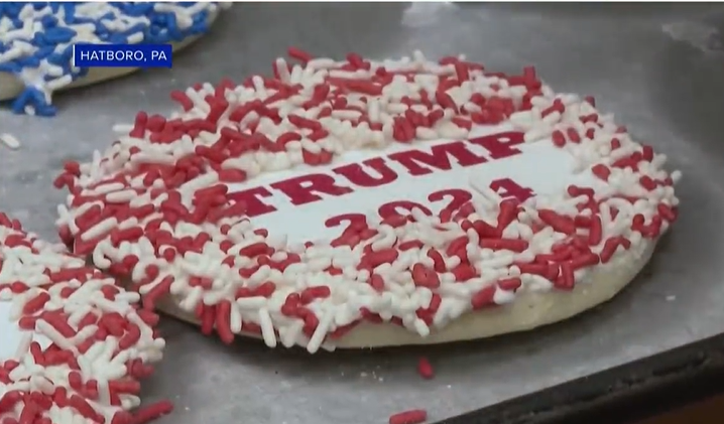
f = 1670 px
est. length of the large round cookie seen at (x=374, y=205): 9.5 centimeters
